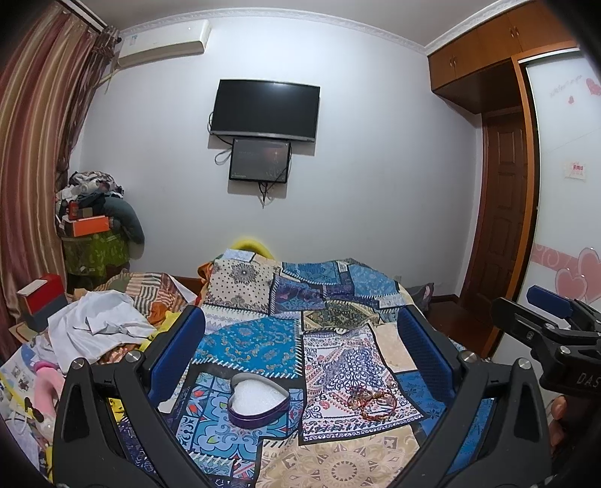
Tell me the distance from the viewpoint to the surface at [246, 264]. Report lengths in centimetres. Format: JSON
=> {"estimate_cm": 83.3}
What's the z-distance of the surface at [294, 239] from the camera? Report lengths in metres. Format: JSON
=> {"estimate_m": 1.698}
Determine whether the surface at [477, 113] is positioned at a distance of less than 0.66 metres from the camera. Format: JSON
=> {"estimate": false}
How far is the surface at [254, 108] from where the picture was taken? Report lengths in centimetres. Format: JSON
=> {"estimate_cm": 137.4}
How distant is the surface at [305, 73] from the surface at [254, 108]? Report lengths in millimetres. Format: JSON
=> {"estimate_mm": 511}
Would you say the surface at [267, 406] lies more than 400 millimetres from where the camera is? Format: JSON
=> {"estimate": false}
